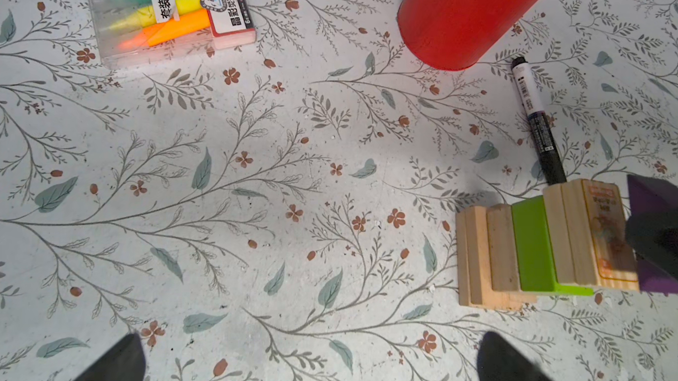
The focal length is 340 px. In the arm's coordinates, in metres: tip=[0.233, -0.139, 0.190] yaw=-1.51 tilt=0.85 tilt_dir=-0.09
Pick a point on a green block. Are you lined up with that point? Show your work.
Green block: at (531, 244)
Where the gripper would land if lowered vertically: (267, 321)
Error right in the picture ≈ 0.180 m
Error up in the picture ≈ 0.047 m
Picture right, in the arm's axes = (cos(yaw), sin(yaw)) = (cos(-1.51), sin(-1.51)) = (0.061, -0.998)
Picture up, in the arm's axes = (-sin(yaw), cos(yaw)) = (0.998, 0.061)
Move = error right · picture right + error up · picture up = 0.180 · (0.061, -0.998) + 0.047 · (0.998, 0.061) = (0.058, -0.177) m
New position = tip + move = (0.233, -0.139) + (0.058, -0.177) = (0.291, -0.316) m
Distance to move = √(0.058² + (-0.177)²) = 0.186 m
Lined up (within 0.02 m)? 0.186 ≥ 0.02, so no
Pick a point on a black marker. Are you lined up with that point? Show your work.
Black marker: at (536, 120)
Where the gripper would land if lowered vertically: (267, 321)
Error right in the picture ≈ 0.274 m
Error up in the picture ≈ 0.177 m
Picture right, in the arm's axes = (cos(yaw), sin(yaw)) = (cos(-1.51), sin(-1.51)) = (0.061, -0.998)
Picture up, in the arm's axes = (-sin(yaw), cos(yaw)) = (0.998, 0.061)
Move = error right · picture right + error up · picture up = 0.274 · (0.061, -0.998) + 0.177 · (0.998, 0.061) = (0.193, -0.263) m
New position = tip + move = (0.233, -0.139) + (0.193, -0.263) = (0.426, -0.402) m
Distance to move = √(0.193² + (-0.263)²) = 0.326 m
Lined up (within 0.02 m)? 0.326 ≥ 0.02, so no
